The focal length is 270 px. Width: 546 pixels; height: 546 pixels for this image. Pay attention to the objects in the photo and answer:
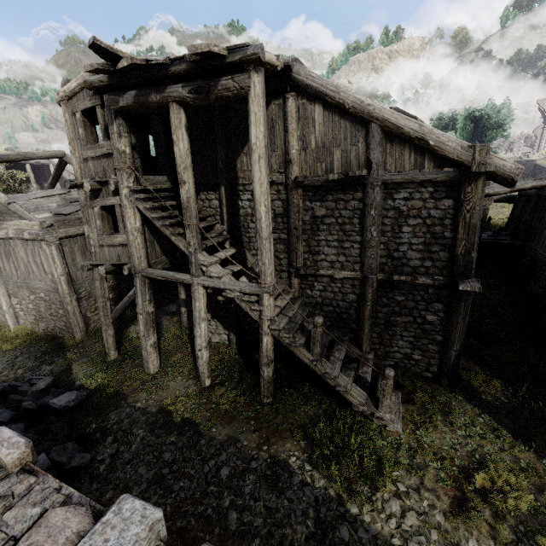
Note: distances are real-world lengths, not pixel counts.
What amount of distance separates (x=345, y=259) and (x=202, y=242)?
4.60 meters

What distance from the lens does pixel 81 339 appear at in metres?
12.8

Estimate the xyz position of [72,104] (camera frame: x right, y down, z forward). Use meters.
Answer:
(-6.11, -5.12, 8.30)

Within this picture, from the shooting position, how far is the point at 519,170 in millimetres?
6480

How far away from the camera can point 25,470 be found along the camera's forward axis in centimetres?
305

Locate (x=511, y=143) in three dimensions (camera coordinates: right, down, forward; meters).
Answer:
(60.21, -32.64, 68.94)

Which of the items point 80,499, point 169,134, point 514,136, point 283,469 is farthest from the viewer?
point 514,136

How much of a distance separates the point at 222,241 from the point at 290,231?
2610mm

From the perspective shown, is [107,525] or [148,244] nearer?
[107,525]

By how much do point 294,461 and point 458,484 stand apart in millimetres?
3604

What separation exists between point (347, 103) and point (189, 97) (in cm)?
411

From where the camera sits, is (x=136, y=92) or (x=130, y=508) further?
(x=136, y=92)

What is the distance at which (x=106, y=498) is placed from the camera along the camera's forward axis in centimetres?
652

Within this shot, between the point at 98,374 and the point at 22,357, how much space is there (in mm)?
5151

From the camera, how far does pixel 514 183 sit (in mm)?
6578

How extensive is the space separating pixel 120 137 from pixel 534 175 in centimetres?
5280

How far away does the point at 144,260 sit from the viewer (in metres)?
9.11

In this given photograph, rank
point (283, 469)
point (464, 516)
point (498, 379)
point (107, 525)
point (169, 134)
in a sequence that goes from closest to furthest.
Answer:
point (107, 525) → point (464, 516) → point (283, 469) → point (498, 379) → point (169, 134)

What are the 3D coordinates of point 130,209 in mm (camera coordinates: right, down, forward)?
(-4461, -1984, 8523)

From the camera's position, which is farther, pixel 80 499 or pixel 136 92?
pixel 136 92

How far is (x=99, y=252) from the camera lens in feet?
32.2

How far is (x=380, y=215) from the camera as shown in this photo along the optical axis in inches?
311

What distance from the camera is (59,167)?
1644 centimetres
